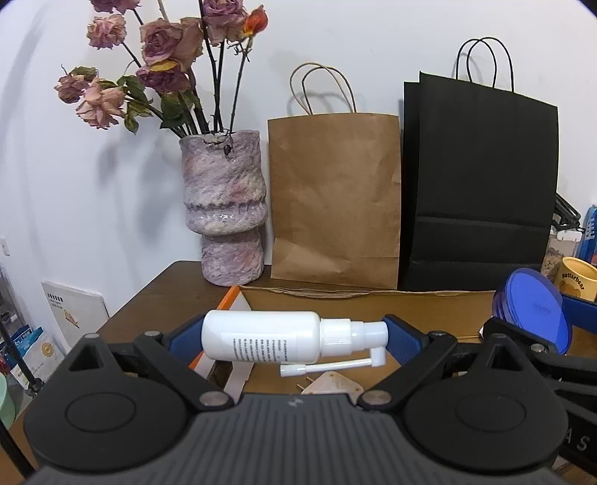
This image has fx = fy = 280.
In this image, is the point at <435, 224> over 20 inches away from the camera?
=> No
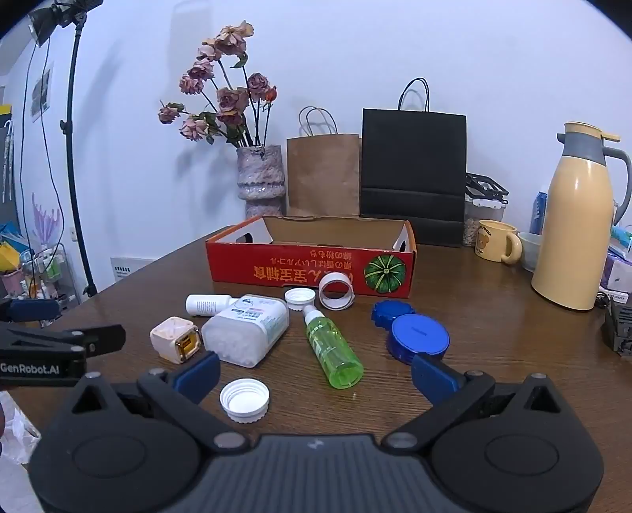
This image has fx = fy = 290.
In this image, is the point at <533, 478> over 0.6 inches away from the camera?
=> Yes
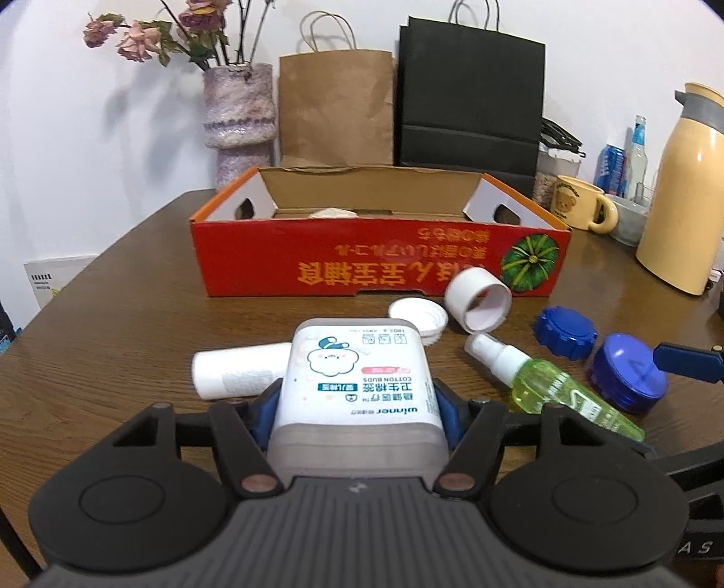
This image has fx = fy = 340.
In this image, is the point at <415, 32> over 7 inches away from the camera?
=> Yes
